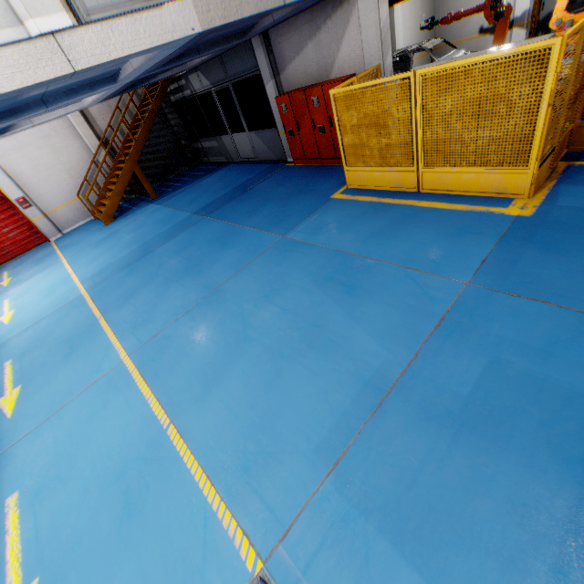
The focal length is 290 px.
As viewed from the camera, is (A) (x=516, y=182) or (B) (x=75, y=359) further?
(B) (x=75, y=359)

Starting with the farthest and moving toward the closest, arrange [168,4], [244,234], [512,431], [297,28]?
[297,28] → [244,234] → [168,4] → [512,431]

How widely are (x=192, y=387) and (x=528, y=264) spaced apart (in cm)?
505

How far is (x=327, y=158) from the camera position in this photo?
9555 mm

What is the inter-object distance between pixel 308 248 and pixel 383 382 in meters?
3.42

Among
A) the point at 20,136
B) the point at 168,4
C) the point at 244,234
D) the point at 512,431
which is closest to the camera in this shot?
the point at 512,431

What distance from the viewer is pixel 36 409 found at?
4.90 meters

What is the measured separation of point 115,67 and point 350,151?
5.32 meters

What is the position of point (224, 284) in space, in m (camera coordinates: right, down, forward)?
(-1.41, -0.16, 6.07)

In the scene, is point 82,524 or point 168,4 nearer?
point 82,524

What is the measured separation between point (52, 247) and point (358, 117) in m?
13.2

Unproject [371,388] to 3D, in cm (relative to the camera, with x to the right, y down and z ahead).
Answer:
(93, 112, 338)

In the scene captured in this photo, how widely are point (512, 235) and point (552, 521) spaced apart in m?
3.82

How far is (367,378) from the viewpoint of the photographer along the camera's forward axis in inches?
138

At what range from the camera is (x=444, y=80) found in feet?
16.2

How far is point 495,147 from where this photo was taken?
5.11m

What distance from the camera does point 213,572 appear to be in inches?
101

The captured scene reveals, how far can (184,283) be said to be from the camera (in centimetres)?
660

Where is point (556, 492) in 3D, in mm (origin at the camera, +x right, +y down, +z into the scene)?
(2067, 1567, 2285)

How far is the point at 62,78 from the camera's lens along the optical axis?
3916 millimetres

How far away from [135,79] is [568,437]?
1064 cm

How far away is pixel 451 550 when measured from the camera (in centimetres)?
222
